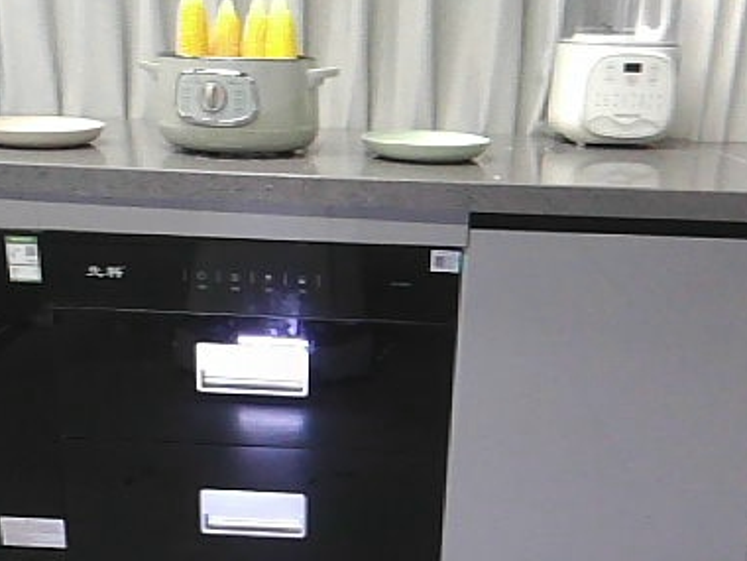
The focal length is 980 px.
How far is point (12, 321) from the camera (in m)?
1.40
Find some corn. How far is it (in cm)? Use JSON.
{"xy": [227, 28], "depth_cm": 151.4}
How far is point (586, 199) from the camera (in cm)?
128.4
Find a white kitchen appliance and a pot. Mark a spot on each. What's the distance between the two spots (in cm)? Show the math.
White kitchen appliance: at (612, 95), depth ≈ 163.6 cm
Pot: at (215, 105), depth ≈ 136.4 cm
Offset across the image ≈ 63.4 cm
Depth offset = 163.6 − 136.4 = 27.2 cm
Total distance = √(offset across the image² + depth offset²) = √(63.4² + 27.2²) = 69.0 cm
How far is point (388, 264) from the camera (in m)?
1.35
